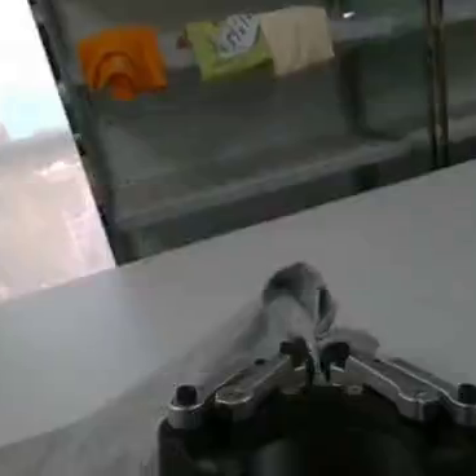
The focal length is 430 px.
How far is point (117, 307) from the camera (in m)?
0.478
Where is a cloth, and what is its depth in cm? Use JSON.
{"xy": [122, 58], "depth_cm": 97.6}
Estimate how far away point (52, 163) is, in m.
1.503
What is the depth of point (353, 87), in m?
1.590
